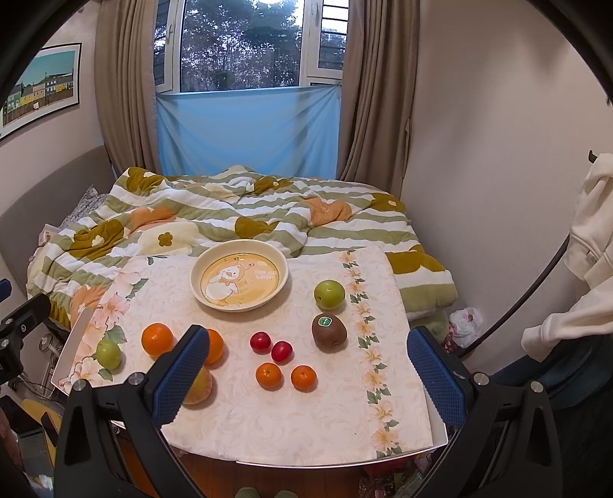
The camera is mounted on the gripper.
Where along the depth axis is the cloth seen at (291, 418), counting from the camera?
0.273 m
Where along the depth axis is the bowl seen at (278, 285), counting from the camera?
0.451 m
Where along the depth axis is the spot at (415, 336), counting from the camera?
0.101 m
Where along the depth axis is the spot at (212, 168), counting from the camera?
1.532 m
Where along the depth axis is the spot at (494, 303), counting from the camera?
0.622 m
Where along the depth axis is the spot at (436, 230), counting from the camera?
1.039 m
